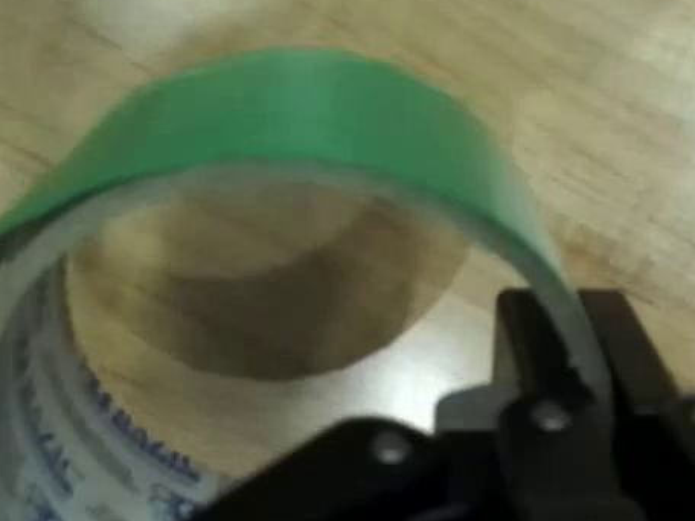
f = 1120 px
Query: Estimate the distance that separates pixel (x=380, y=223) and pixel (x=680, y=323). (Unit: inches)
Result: 2.5
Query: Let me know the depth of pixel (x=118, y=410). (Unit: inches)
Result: 8.1
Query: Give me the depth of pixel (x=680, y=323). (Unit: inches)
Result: 8.8
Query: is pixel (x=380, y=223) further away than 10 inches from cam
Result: No.
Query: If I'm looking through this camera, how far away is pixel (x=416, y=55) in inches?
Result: 8.0
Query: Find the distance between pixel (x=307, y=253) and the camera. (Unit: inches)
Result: 8.4
